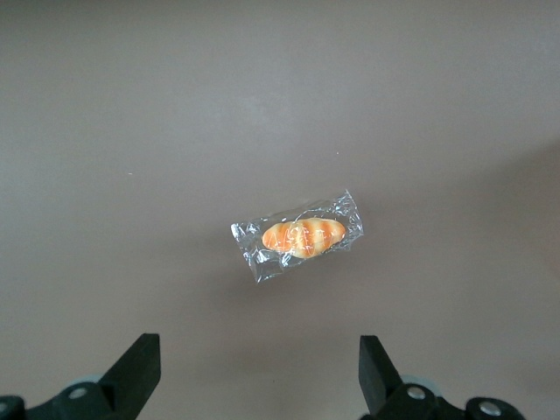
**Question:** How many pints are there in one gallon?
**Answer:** There are eight pints in one gallon.

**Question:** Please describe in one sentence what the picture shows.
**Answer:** A small bread-like item in clear plastic wrapping lies on a plain, light greyish-brown surface, with two black gripper fingers visible at the bottom edge.

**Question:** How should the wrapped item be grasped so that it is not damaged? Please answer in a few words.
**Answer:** Gently, without squeezing it hard.

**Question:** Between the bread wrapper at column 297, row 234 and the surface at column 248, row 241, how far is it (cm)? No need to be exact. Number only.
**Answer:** 9

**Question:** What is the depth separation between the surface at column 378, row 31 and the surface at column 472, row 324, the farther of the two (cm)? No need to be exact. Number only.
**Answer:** 9

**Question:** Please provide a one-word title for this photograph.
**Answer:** Bread

